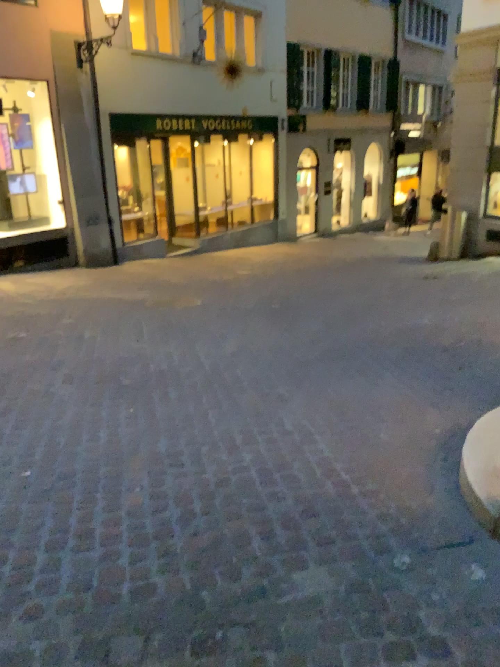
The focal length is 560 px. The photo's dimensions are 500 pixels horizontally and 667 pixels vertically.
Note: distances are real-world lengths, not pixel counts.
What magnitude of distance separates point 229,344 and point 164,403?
1.36m

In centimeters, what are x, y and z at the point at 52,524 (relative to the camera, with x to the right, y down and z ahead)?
(-82, 82, 232)

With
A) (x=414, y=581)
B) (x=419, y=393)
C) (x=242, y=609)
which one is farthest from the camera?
(x=419, y=393)

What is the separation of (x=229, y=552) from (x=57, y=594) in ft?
2.05

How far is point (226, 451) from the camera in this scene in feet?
9.64

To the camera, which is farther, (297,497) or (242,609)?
(297,497)

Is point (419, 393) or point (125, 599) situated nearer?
point (125, 599)

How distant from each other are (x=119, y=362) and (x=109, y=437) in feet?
4.24

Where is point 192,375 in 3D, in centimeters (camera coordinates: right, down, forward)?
(-41, 36, 405)

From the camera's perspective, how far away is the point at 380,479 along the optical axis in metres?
2.70

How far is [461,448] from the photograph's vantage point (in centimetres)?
267

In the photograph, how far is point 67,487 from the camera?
8.51 feet

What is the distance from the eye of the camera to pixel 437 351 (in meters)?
4.54

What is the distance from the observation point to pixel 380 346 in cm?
470

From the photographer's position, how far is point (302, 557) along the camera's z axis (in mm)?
2107

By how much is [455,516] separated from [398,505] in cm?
24

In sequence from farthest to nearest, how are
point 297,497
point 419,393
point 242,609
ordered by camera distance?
point 419,393 → point 297,497 → point 242,609

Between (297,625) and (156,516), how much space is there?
0.83 m

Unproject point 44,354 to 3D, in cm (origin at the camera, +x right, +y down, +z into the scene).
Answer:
(-165, 23, 450)

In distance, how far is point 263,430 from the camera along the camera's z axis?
3195mm

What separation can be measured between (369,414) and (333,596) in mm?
1639

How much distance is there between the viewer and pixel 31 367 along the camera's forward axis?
4.19 m
